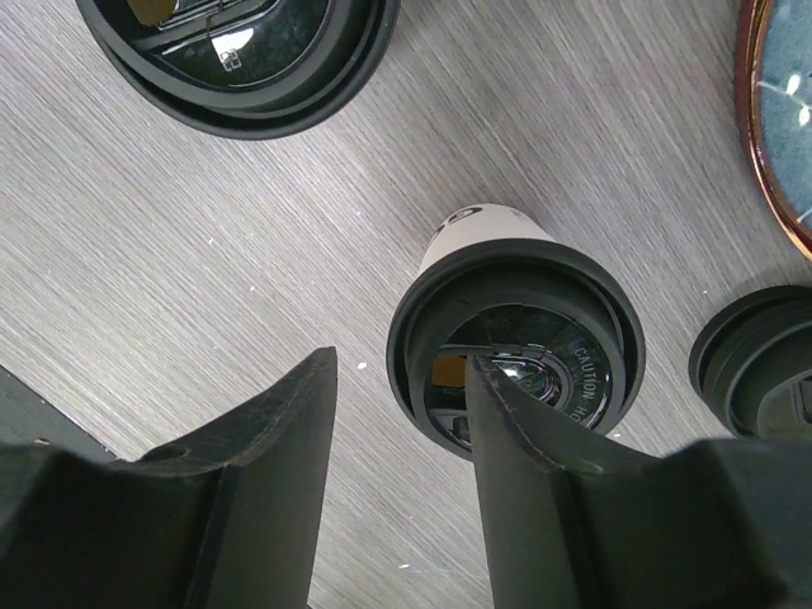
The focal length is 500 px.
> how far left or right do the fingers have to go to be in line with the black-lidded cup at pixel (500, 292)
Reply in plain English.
The side-to-side move that centers the gripper on the black-lidded cup at pixel (500, 292) is 3.1 centimetres right.
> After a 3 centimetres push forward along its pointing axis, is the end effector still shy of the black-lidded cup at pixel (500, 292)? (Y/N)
N
